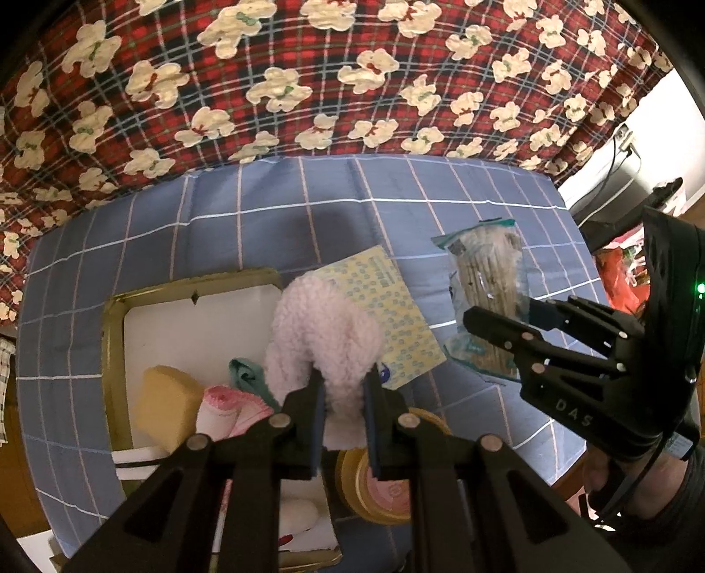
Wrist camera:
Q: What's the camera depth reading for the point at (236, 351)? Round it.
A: approx. 10 in
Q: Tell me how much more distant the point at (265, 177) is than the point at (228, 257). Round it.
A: approx. 2 in
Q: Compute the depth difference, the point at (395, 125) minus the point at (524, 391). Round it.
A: approx. 10 in
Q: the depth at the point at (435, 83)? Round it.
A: approx. 11 in
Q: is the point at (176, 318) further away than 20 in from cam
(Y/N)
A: N
